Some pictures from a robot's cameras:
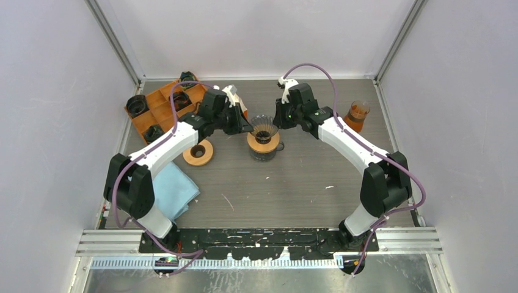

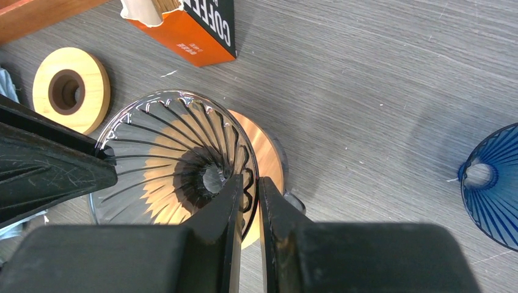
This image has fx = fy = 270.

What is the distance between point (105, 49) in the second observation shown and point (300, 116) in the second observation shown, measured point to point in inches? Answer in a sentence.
Taking depth into account, point (105, 49) in the second observation shown and point (300, 116) in the second observation shown are 11.2 inches apart.

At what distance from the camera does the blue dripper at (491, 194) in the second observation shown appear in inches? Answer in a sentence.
The blue dripper at (491, 194) in the second observation shown appears at a camera distance of 9.4 inches.

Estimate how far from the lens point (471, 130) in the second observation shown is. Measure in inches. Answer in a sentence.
Point (471, 130) in the second observation shown has a depth from the camera of 10.1 inches.

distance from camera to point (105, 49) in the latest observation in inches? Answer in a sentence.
In camera coordinates, point (105, 49) in the latest observation has a depth of 14.2 inches.

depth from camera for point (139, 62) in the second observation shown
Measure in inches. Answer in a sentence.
The estimated depth of point (139, 62) in the second observation shown from the camera is 13.7 inches.

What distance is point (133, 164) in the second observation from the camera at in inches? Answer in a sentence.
The distance from the camera to point (133, 164) in the second observation is 7.1 inches.

